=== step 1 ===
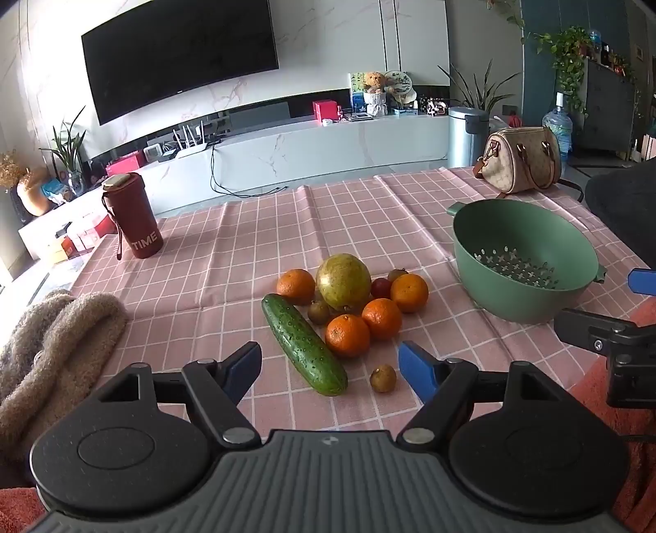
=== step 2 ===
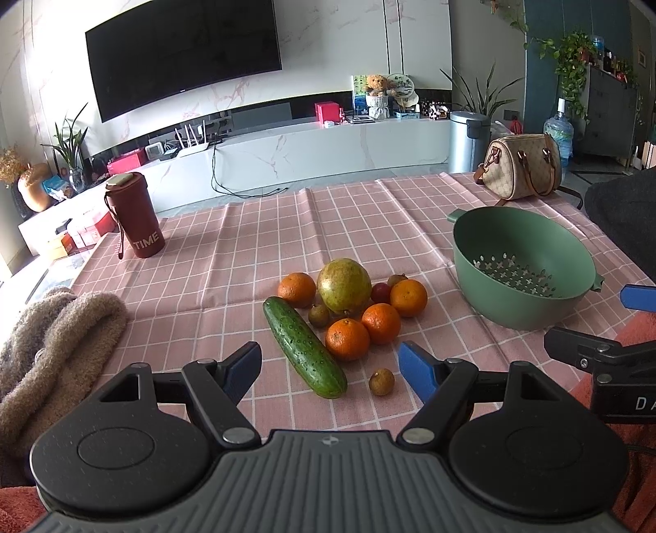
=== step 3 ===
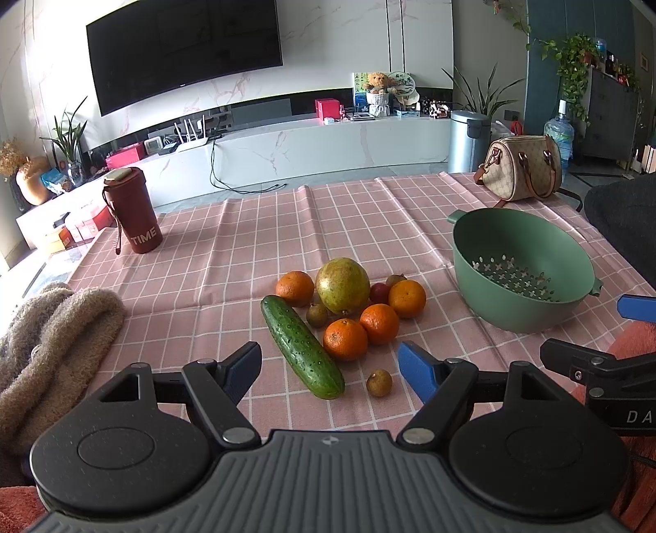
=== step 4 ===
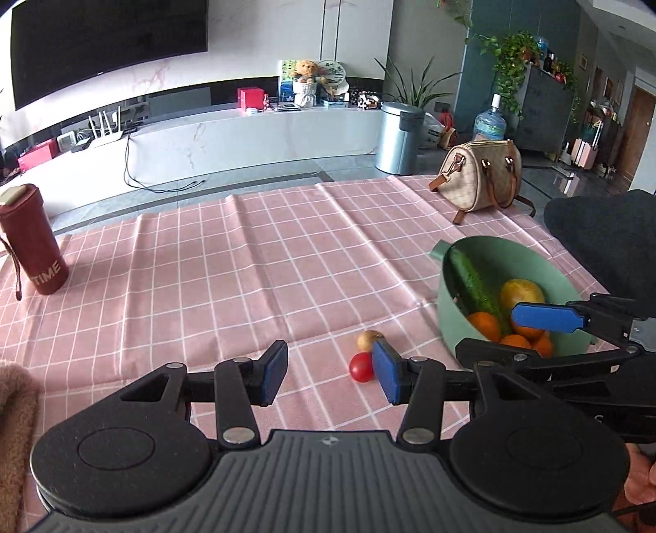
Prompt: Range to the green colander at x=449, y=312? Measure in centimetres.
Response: 26.5

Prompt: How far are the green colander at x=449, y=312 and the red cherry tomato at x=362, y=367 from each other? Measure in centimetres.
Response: 9.5

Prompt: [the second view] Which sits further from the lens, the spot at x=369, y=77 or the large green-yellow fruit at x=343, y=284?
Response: spot at x=369, y=77

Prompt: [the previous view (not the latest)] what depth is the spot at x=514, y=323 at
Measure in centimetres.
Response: 27.7

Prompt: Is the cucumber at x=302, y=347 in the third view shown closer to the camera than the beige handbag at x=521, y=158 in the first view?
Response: Yes.

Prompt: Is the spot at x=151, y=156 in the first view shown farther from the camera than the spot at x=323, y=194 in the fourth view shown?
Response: Yes.

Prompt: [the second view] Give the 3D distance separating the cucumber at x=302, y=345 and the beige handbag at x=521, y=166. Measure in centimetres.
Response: 55.9

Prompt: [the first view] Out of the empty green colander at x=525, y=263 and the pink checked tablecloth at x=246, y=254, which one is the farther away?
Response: pink checked tablecloth

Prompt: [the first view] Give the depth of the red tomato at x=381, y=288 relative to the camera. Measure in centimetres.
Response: 34.9

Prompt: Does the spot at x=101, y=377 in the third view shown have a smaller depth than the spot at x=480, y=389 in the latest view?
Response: No.

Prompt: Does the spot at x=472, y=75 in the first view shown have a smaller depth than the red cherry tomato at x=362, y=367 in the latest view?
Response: No.

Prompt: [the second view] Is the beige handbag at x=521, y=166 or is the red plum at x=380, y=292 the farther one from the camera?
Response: beige handbag

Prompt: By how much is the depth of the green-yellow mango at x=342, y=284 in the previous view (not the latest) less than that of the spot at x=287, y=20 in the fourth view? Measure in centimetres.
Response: 97.3

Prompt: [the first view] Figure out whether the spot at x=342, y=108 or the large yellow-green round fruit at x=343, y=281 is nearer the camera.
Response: large yellow-green round fruit at x=343, y=281

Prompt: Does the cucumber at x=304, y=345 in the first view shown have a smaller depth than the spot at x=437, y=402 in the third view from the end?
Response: No.

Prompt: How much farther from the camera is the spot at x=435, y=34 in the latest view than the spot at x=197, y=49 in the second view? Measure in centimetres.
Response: 38.1

